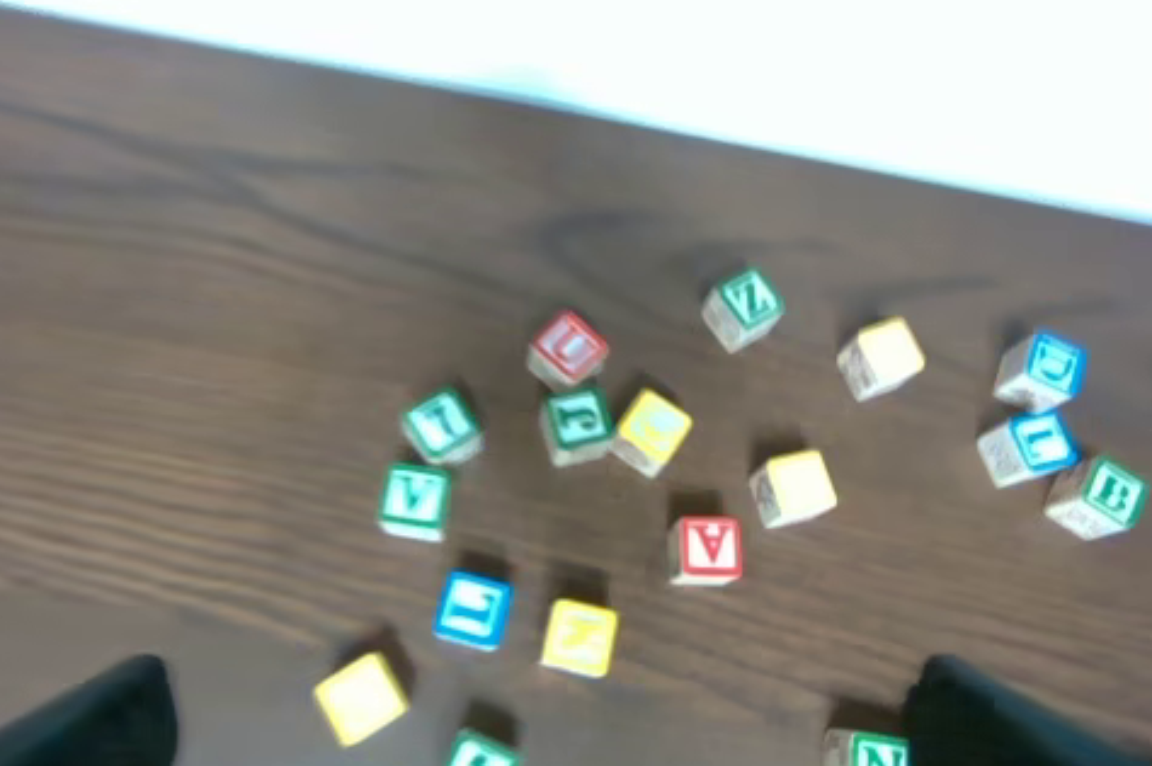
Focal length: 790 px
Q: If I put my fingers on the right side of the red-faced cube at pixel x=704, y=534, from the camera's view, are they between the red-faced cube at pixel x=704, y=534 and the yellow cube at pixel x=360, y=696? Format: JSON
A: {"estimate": "no"}
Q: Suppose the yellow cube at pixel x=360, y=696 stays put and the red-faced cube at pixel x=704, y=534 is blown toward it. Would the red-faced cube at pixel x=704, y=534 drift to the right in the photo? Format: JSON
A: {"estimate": "no"}
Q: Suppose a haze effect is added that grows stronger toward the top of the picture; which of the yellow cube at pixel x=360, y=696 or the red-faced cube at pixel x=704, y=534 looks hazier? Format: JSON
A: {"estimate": "the red-faced cube"}
